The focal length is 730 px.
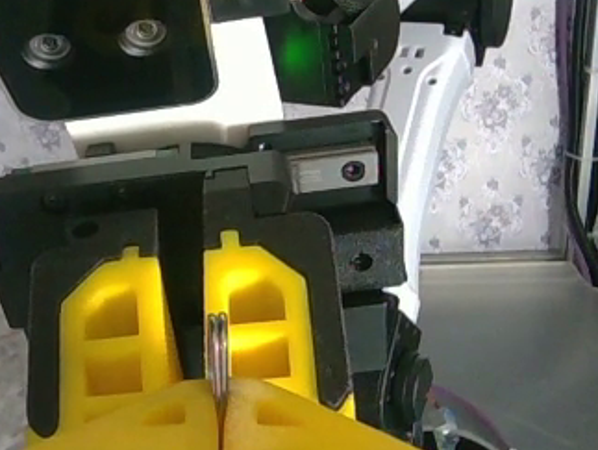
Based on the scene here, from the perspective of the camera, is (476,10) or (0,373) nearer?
(476,10)

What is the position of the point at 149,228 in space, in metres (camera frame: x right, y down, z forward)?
(-0.032, 0.001, 0.152)

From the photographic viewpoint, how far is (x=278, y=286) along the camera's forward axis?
0.456 feet

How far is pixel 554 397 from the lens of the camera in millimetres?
608

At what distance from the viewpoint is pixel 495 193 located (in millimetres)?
787

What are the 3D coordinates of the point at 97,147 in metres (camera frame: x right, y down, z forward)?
(-0.051, -0.019, 0.177)

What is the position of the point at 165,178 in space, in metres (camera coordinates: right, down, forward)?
(-0.029, -0.010, 0.157)

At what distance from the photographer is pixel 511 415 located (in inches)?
23.25

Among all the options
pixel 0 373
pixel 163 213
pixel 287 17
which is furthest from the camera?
pixel 0 373

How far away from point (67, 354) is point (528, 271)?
70.4cm

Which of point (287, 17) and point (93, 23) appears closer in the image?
point (93, 23)

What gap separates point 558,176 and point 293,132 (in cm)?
66.0

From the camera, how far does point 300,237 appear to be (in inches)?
5.73

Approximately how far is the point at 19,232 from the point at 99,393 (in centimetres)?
4.7

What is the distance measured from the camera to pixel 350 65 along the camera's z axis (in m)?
0.276

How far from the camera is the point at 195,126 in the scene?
18.3cm

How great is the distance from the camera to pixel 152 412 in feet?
0.269

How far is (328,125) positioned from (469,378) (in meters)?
0.495

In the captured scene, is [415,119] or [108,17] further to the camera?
[415,119]

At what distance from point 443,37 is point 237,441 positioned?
437mm

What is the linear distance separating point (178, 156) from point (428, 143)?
32.2cm

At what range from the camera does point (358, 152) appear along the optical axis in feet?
0.571

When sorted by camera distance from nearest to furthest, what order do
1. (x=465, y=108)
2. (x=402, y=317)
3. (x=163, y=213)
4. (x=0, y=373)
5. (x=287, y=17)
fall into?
(x=163, y=213), (x=287, y=17), (x=402, y=317), (x=0, y=373), (x=465, y=108)
